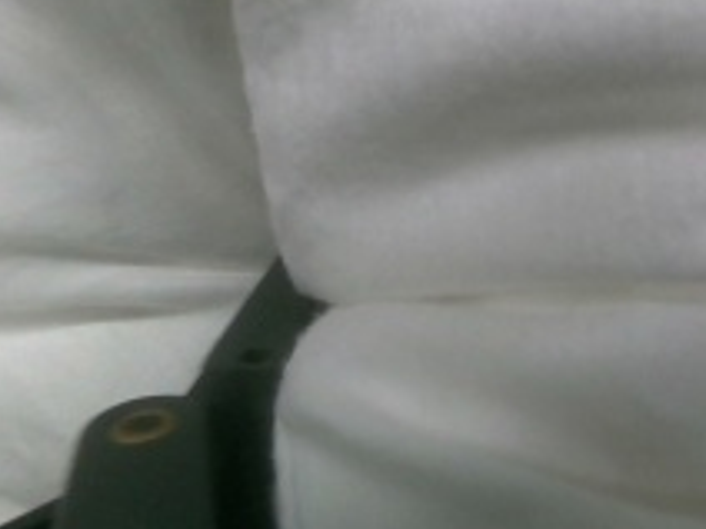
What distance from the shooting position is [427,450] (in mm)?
69

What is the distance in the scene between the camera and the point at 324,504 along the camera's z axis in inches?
2.88

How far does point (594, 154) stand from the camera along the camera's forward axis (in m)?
0.068

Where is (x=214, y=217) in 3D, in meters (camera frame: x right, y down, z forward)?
(-0.020, -0.007, 0.112)

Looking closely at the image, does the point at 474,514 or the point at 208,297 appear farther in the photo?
the point at 208,297

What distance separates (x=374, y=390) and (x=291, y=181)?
0.026 meters

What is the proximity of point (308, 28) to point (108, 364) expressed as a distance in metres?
0.065

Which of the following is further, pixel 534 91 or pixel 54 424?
pixel 54 424

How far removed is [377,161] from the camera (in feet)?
0.250

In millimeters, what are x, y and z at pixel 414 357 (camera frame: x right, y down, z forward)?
(6, 9, 72)

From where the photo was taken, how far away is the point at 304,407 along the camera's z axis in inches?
2.97

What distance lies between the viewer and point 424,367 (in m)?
0.072

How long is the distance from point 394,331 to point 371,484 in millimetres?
15

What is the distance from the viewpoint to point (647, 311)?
0.065 meters

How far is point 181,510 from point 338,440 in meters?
0.016

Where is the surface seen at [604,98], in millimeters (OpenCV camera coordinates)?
(24, -16, 66)

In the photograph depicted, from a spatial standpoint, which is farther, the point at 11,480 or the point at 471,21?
the point at 11,480

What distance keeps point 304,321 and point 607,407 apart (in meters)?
0.039

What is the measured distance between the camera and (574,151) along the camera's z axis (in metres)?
0.069

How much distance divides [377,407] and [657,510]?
0.028 metres

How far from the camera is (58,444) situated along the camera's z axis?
0.113 meters
